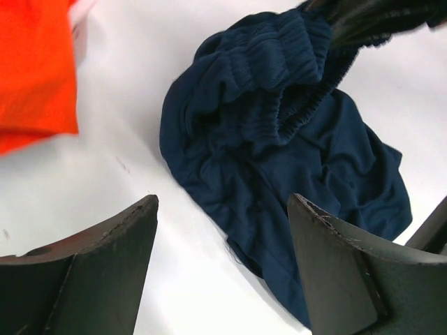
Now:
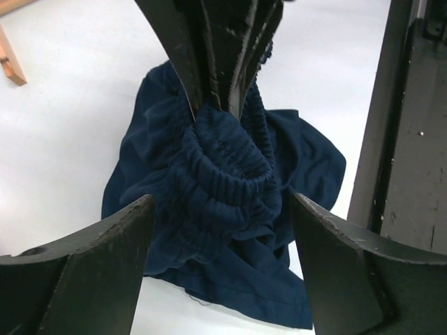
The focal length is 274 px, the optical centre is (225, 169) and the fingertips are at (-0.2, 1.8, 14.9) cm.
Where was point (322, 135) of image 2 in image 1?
[405, 192]
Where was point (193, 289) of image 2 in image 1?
[239, 242]
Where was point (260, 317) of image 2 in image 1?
[285, 301]
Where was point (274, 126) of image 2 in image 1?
[377, 153]
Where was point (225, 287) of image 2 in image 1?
[272, 256]
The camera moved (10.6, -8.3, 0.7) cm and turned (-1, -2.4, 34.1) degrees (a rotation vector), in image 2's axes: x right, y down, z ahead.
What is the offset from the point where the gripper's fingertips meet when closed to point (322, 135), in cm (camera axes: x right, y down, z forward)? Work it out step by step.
Match in image 1: (405, 192)
Lens distortion: small
With the camera's turn undone = (405, 192) rotated by (1, 2.4, -34.1) degrees = (401, 77)
Disparity in x = 401 - 322 = 79 px
Pixels from centre = 401 - 225 = 176 px
Depth = (focal length * move right - pixels from centre * move ahead) / disparity = (274 * 10.6 - 176 * 0.7) / 79 = (2904.4 - 123.2) / 79 = 2781.2 / 79 = 35.2 cm
Right of the camera = (x - centre x) * depth / focal length = (322 - 225) * 35.2 / 274 = 12.5 cm
Down from the camera = (y - centre y) * depth / focal length = (135 - 169) * 35.2 / 274 = -4.4 cm
Offset = (right, down, depth) - fingertips = (12.5, -4.4, 35.2) - (-0.2, 1.8, 14.9) = (12.7, -6.2, 20.3) cm
Would the fingertips close on that exact spot? no
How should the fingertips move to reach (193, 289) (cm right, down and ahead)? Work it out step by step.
Match in image 1: (239, 242)
Lens distortion: small
With the camera's turn undone = (239, 242) rotated by (1, 2.4, -34.1) degrees = (287, 214)
Disparity in x = 287 - 193 = 94 px
Pixels from centre = 287 - 225 = 62 px
Depth = (focal length * move right - pixels from centre * move ahead) / disparity = (274 * 10.6 - 62 * 0.7) / 94 = (2904.4 - 43.4) / 94 = 2861 / 94 = 30.4 cm
Right of the camera = (x - centre x) * depth / focal length = (193 - 225) * 30.4 / 274 = -3.6 cm
Down from the camera = (y - centre y) * depth / focal length = (289 - 169) * 30.4 / 274 = 13.3 cm
Offset = (right, down, depth) - fingertips = (-3.6, 13.3, 30.4) - (-0.2, 1.8, 14.9) = (-3.4, 11.5, 15.5) cm
Would the fingertips close on that exact spot? no
